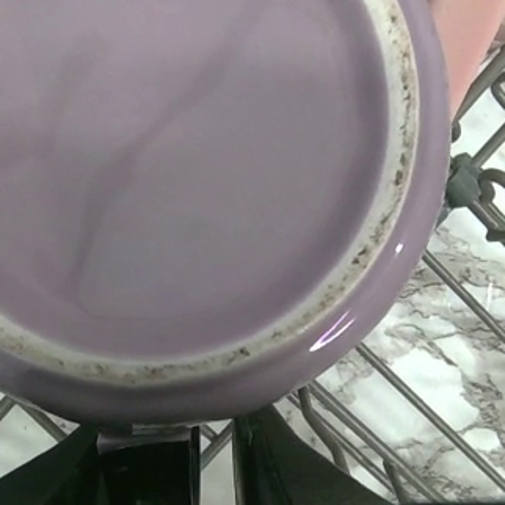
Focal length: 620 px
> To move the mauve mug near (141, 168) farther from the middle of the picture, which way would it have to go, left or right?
Left
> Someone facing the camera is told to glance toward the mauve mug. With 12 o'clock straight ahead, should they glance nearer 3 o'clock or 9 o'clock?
3 o'clock
